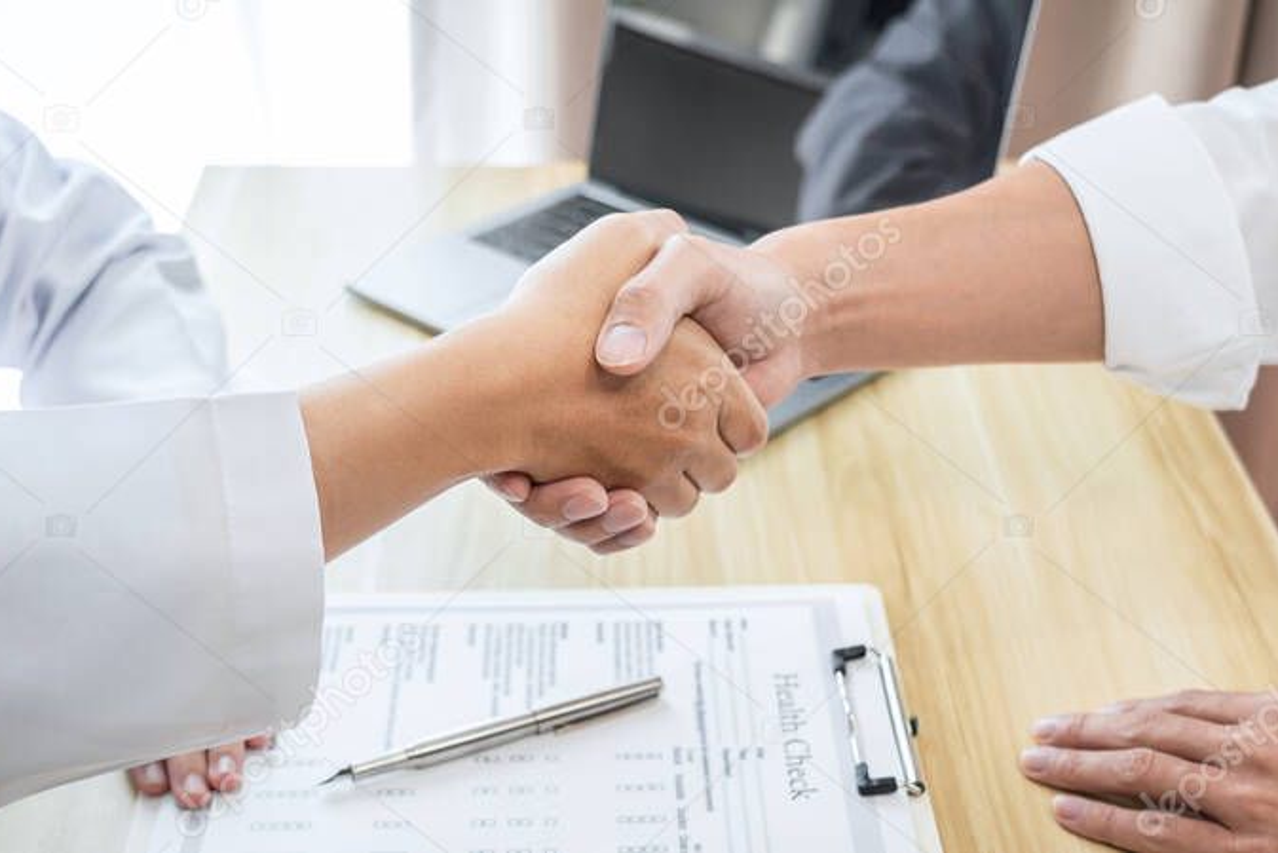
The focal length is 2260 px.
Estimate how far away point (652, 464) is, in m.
1.015
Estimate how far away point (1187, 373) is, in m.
1.037
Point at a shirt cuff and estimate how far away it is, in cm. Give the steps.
Pixel: (272, 546)
Opposite edges: (257, 394), (287, 720)
Span in the image = sqrt((287 - 257)^2 + (720 - 394)^2) = 327 px
True span: about 12.1 cm
Depth = focal length * true span / span in the image = 2260 * 12.1 / 327 = 83.6 cm
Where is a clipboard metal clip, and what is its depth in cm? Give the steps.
Pixel: (893, 717)
Opposite edges: (857, 646), (906, 795)
Span in the image = sqrt((906 - 857)^2 + (795 - 646)^2) = 157 px
True span: about 6.3 cm
Depth = focal length * true span / span in the image = 2260 * 6.3 / 157 = 90.7 cm
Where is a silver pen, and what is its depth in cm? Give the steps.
Pixel: (502, 732)
Opposite edges: (319, 783), (661, 686)
Span in the image = sqrt((661 - 319)^2 + (783 - 686)^2) = 355 px
True span: about 14.2 cm
Depth = focal length * true span / span in the image = 2260 * 14.2 / 355 = 90.4 cm
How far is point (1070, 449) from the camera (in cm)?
113.4
